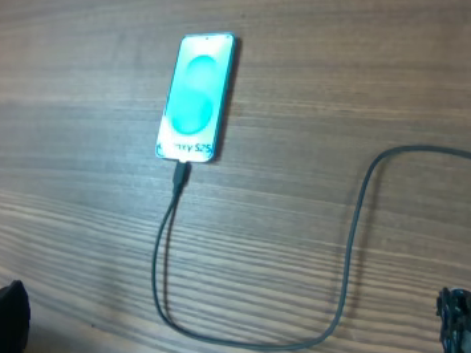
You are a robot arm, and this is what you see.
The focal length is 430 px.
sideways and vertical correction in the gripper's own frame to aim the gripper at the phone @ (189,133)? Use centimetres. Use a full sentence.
The alignment correction needed for the phone @ (189,133) in the gripper frame is 5.2 centimetres left and 10.0 centimetres down.
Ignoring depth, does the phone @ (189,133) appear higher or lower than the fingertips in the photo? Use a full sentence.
In the photo, the phone @ (189,133) appears higher than the fingertips.
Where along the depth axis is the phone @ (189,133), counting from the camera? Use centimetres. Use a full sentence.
The distance between the lens and the phone is 45.5 centimetres.
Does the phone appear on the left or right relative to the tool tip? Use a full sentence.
In the photo, the phone is found to the left of the gripper.
